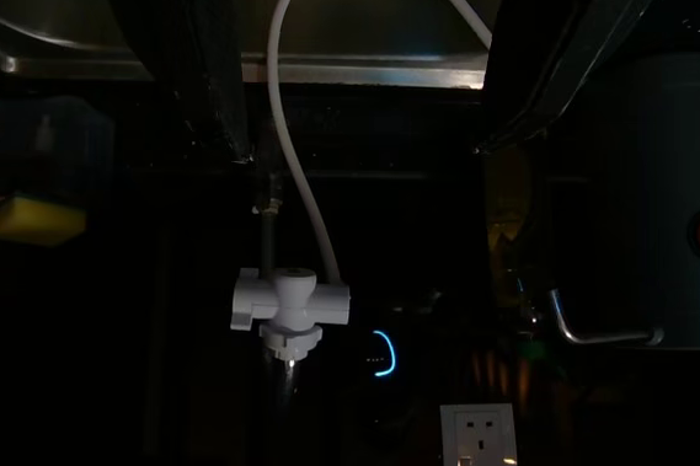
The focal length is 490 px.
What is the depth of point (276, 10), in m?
0.48
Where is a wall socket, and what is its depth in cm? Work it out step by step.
Location: (480, 439)
Endpoints: (442, 444), (514, 442)
Apparent span = √((514 − 442)² + (444 − 442)²) = 72 px
Real span ≈ 8.0 cm
Depth = focal length × real span / apparent span = 490 × 8.0 / 72 = 54.4 cm
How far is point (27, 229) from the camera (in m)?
0.49
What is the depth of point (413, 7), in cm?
48.9
